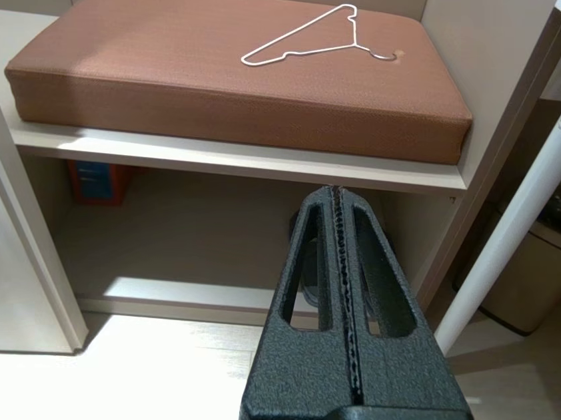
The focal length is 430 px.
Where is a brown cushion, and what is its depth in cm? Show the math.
Location: (132, 68)
Edge pixels: (26, 45), (457, 89)
Size in the image = √((457 − 26)² + (89 − 45)²) = 433 px
True size ≈ 66.0 cm
Distance = focal length × true size ÷ size in the image = 430 × 66.0 ÷ 433 = 65.5 cm
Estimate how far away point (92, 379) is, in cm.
79.2
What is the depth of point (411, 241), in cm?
86.8
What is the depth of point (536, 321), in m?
0.925
